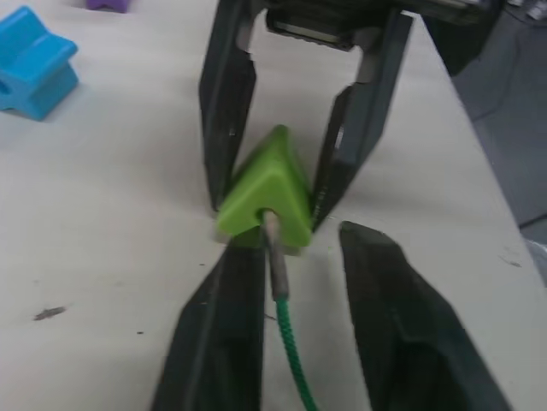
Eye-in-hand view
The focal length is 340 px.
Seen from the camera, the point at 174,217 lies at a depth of 12 centimetres.
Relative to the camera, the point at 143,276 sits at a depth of 10 centimetres.
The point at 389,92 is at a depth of 11 centimetres.
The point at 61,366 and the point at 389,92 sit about 12 centimetres from each other.
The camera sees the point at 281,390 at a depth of 9 centimetres.
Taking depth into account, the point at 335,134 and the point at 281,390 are 8 centimetres apart.
